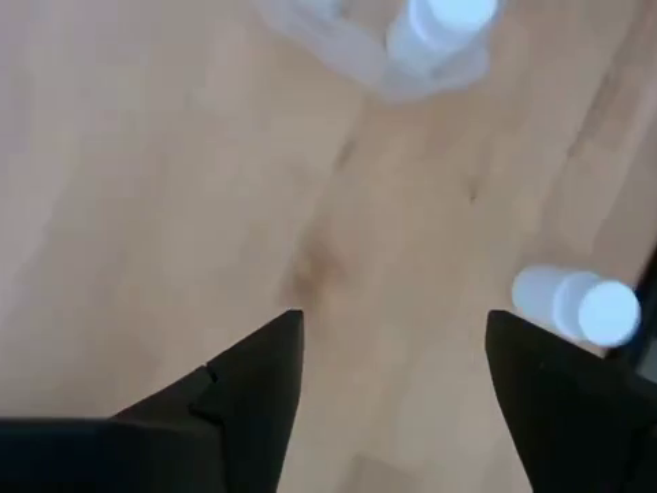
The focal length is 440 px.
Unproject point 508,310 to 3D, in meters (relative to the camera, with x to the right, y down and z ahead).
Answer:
(0.123, 0.044, 0.299)

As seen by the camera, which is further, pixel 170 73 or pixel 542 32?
pixel 542 32

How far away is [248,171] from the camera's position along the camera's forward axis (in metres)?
0.274

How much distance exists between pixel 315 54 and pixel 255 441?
253mm

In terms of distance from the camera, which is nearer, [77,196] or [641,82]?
[77,196]

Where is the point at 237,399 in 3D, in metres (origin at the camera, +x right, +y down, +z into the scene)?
(-0.013, 0.022, 0.065)

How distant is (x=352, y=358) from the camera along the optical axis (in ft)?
0.944

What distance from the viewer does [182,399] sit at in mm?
64

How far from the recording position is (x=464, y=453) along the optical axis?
0.988 ft

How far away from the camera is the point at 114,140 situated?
26.3 cm

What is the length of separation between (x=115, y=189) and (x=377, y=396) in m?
0.208

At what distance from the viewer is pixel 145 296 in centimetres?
27.1

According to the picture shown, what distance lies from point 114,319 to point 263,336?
216 mm

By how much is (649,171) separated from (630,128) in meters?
0.034

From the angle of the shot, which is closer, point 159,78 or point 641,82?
point 159,78

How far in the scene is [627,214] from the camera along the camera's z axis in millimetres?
305

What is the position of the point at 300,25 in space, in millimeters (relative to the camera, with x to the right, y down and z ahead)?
(-17, -136, 273)

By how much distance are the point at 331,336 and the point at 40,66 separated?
0.234 metres

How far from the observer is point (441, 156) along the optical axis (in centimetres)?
28.7

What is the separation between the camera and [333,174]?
280 mm

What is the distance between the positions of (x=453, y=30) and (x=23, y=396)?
1.028 feet
